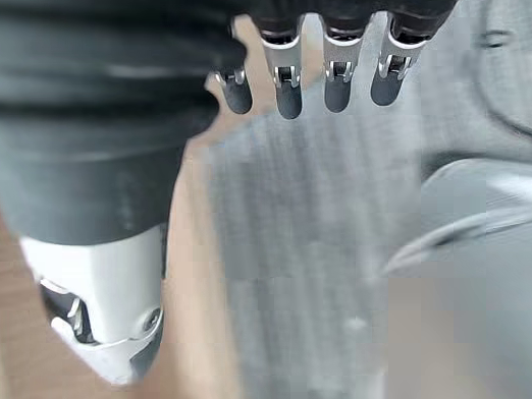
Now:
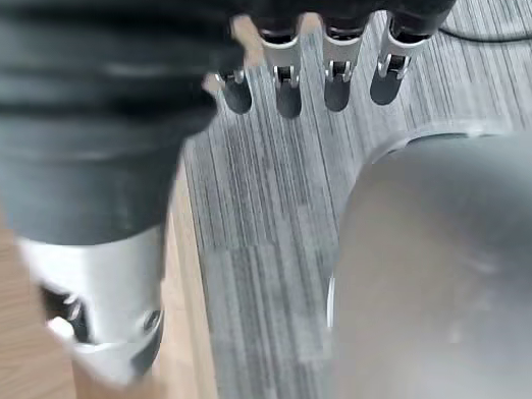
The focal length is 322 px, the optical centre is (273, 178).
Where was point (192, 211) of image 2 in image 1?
[212, 240]
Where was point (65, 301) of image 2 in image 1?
on the gripper
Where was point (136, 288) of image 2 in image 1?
on the gripper
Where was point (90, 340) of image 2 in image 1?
on the gripper
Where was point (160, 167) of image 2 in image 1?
on the gripper
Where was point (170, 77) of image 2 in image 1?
on the gripper
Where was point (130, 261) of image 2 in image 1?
on the gripper
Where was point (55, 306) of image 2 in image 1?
on the gripper
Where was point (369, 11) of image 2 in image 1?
on the gripper
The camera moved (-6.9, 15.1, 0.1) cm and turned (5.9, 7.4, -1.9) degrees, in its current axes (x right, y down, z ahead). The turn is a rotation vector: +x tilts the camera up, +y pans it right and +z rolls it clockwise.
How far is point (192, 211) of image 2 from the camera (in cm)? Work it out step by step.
Same point in image 1: (212, 240)
Lens distortion: small
Corrected for the turn = (212, 240) rotated by (-5.9, -7.4, 1.9) degrees = (163, 275)
Shift in y = 275 - 211 = 64 px
Pixels from centre = 275 - 178 = 97 px
Depth = (focal length * move down - pixels from centre * move ahead) / shift = (322 * 15.1 - 97 * 0.1) / 64 = (4862.2 - 9.7) / 64 = 4852.5 / 64 = 75.8 cm
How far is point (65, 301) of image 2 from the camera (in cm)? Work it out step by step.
Same point in image 1: it moves with the camera, so can't triangulate
Depth by eye ~ 6.2 cm
